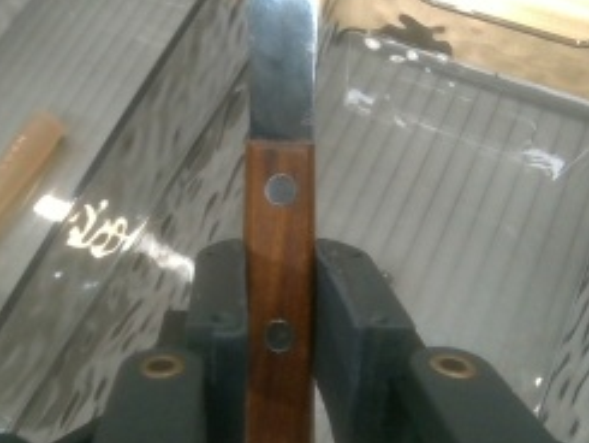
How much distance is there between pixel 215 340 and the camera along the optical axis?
0.067m

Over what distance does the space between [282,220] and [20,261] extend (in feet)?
0.663

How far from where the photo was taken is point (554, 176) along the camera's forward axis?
255 millimetres

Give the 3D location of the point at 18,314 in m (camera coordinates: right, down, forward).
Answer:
(-0.088, 0.029, 0.156)

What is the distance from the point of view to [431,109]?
0.888 feet

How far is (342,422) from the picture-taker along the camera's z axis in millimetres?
73

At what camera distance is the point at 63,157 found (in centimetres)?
26.1

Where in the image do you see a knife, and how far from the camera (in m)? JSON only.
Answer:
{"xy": [277, 186], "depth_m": 0.083}

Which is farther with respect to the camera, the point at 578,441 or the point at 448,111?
the point at 448,111

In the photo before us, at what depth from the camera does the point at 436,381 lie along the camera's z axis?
2.60 inches

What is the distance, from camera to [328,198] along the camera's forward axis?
251mm

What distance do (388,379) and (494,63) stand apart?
24.0 centimetres

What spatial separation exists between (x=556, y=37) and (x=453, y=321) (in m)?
0.134

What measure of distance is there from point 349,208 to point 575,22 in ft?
0.397

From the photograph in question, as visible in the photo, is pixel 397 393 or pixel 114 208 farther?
pixel 114 208

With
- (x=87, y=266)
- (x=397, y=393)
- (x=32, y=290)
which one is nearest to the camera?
(x=397, y=393)

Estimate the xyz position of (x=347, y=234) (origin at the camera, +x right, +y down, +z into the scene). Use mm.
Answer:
(23, 6, 244)

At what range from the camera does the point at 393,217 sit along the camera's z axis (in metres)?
0.247
